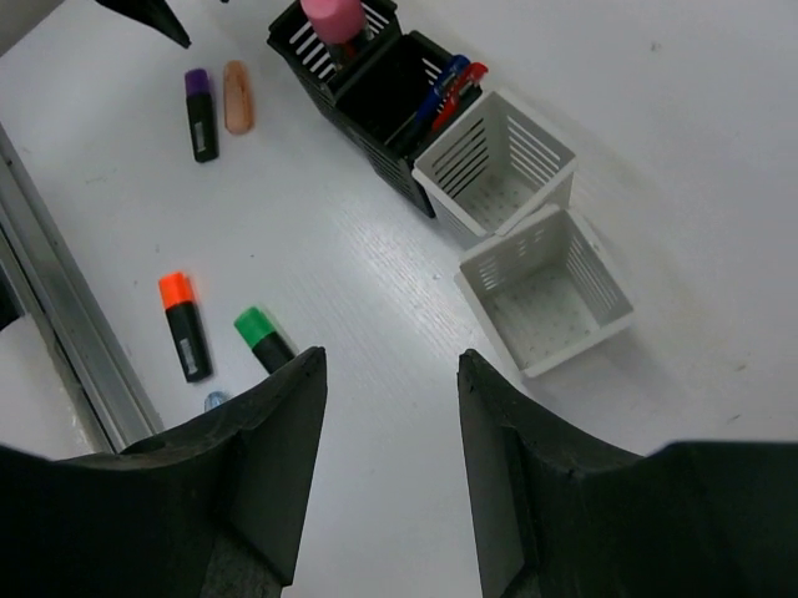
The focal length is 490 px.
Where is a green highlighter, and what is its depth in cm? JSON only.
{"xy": [272, 351], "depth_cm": 41.8}
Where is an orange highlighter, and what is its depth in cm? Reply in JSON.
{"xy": [176, 287], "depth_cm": 45.7}
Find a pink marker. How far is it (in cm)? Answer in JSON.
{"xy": [339, 21], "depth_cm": 36.1}
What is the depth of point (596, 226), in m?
0.396
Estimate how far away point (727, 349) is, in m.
0.353
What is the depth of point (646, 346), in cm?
36.7
